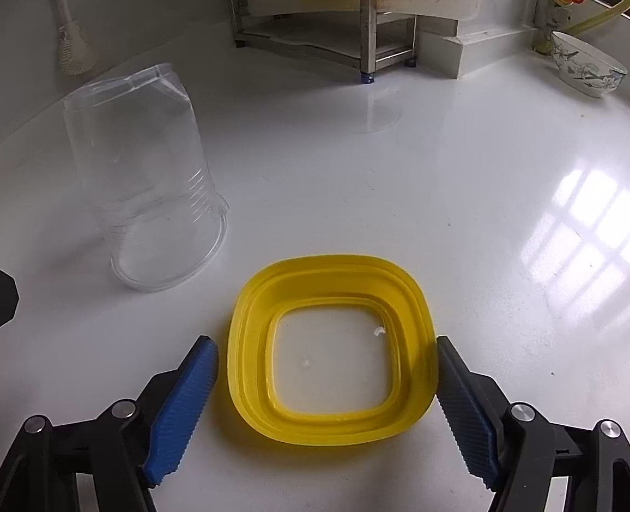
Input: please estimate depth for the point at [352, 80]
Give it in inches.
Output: Somewhere near 10.8 inches.
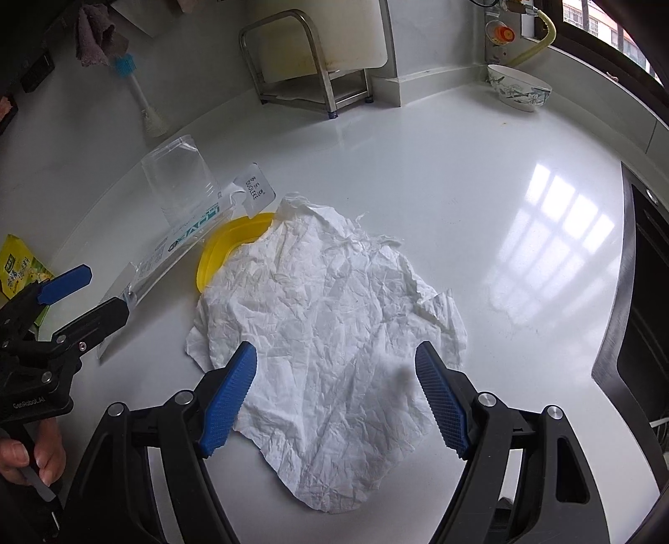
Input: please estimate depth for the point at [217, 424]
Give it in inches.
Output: Somewhere near 2.7 inches.
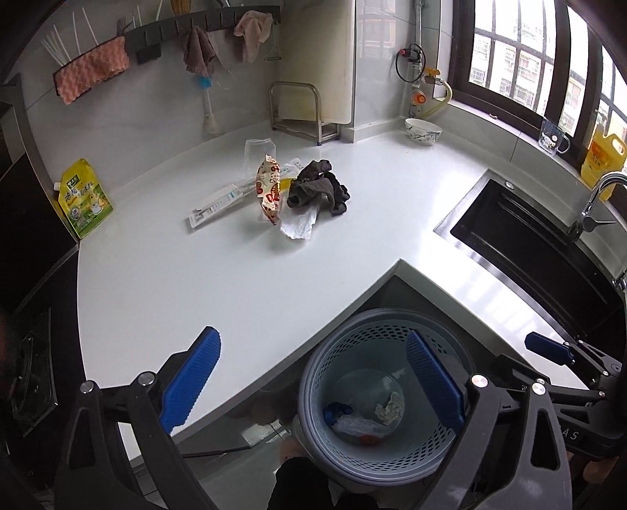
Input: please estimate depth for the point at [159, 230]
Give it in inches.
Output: Somewhere near 15.2 inches.
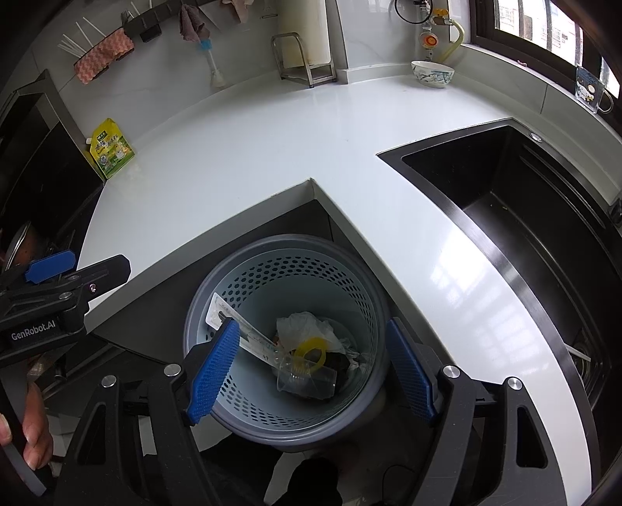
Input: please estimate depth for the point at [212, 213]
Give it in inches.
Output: Somewhere near 11.2 inches.
